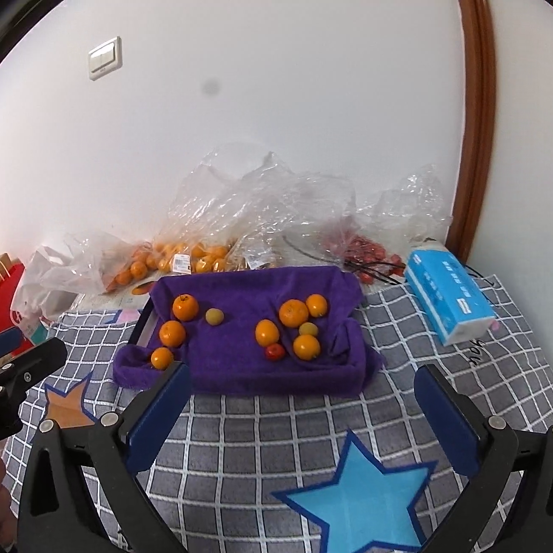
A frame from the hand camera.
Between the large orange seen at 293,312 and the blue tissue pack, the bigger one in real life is the blue tissue pack.
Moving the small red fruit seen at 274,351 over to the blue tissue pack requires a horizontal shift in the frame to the right.
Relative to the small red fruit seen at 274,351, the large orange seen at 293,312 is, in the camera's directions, 0.024 m to the right, 0.047 m up and 0.036 m forward.
